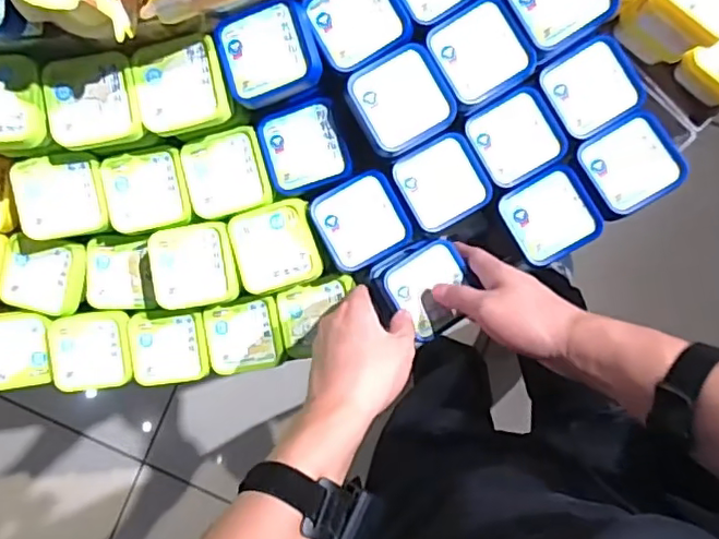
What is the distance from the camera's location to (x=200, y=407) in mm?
1435

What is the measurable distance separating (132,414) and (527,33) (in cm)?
125.4

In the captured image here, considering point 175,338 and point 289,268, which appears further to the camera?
point 175,338

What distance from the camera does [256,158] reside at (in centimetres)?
54.9

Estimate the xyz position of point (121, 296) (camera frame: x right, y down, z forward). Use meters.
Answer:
(-0.228, 0.025, 0.608)

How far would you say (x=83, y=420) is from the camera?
4.688 feet

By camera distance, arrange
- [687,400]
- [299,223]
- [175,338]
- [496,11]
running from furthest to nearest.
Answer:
[175,338] > [299,223] > [496,11] > [687,400]

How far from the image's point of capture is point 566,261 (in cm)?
131.7

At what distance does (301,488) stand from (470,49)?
0.351 m

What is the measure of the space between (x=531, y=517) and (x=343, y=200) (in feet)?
0.927

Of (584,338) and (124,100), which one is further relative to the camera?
(124,100)

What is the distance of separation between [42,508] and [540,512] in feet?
4.519

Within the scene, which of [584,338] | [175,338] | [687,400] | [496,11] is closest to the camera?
[687,400]

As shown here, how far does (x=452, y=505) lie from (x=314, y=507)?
0.121 metres

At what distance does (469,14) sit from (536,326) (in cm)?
25.1

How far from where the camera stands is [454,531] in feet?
1.412

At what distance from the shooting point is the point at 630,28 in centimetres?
57.1

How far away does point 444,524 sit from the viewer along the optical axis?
1.466 feet

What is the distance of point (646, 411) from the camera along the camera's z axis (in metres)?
0.408

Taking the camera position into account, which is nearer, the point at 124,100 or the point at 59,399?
the point at 124,100

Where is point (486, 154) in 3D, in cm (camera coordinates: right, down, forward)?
(11.0, -10.0, 54.4)

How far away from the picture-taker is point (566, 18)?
48.1 centimetres

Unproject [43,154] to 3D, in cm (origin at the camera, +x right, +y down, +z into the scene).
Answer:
(-28.1, -10.3, 55.9)
